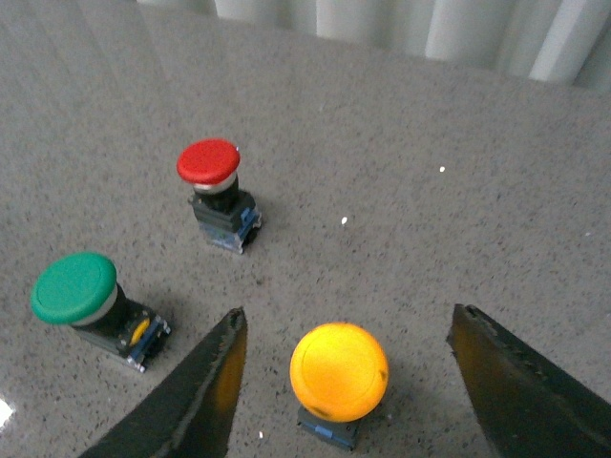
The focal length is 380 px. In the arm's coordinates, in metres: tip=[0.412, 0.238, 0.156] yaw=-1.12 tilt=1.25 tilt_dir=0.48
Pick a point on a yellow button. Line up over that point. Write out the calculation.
Yellow button: at (339, 372)
Going straight down, the gripper lands at: (337, 392)
Error right in the picture: about 0.001 m
Error up in the picture: about 0.007 m
Picture right, in the arm's axes = (cos(yaw), sin(yaw)) = (cos(-1.12), sin(-1.12)) = (0.436, -0.900)
Picture up, in the arm's axes = (-sin(yaw), cos(yaw)) = (0.900, 0.436)
Move = error right * picture right + error up * picture up = 0.001 * (0.436, -0.900) + 0.007 * (0.900, 0.436) = (0.007, 0.002) m
New position = tip + move = (0.412, 0.238) + (0.007, 0.002) = (0.419, 0.240) m
Length of the move = sqrt(0.007^2 + 0.002^2) = 0.007 m
Already lined up (within 0.02 m)? 0.007 < 0.02, so yes
